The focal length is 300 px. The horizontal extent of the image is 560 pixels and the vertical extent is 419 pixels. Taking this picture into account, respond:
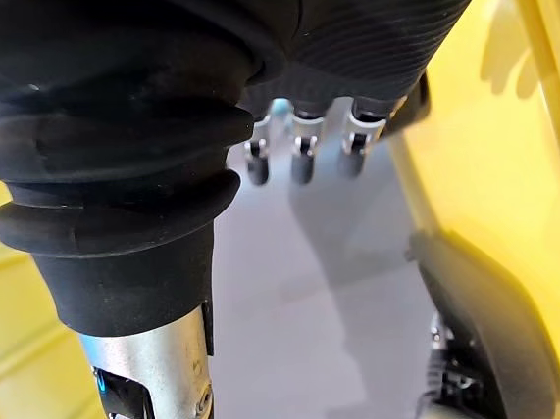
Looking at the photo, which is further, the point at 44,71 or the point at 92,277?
the point at 92,277

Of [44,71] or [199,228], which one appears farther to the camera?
[199,228]

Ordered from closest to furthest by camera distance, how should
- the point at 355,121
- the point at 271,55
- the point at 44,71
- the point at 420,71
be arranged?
the point at 44,71 → the point at 271,55 → the point at 420,71 → the point at 355,121

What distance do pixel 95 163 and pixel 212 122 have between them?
0.023 meters

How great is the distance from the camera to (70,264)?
0.064 meters

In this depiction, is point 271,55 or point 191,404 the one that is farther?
point 191,404

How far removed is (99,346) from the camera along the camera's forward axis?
76 mm

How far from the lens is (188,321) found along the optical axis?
84 millimetres

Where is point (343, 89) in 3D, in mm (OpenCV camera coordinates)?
(21, -40, 100)

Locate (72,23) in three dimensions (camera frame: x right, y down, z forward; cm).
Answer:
(-3.1, -2.8, 4.2)

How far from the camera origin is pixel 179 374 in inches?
3.33

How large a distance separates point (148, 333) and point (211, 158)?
50mm

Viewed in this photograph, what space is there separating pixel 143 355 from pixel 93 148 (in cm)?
5.8

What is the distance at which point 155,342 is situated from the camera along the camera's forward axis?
7.8 cm

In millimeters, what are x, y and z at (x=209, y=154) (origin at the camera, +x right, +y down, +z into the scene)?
(-16, -12, 66)

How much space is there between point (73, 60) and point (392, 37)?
7.3cm

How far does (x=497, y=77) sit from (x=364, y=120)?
0.152 metres

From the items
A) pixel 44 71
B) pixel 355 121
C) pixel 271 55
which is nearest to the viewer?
pixel 44 71

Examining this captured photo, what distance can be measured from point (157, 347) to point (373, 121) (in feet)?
0.418

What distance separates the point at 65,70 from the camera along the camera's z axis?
0.144 feet

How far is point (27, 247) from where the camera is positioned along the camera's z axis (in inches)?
2.26

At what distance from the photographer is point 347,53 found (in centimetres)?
8.3

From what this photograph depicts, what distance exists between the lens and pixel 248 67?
0.065 m
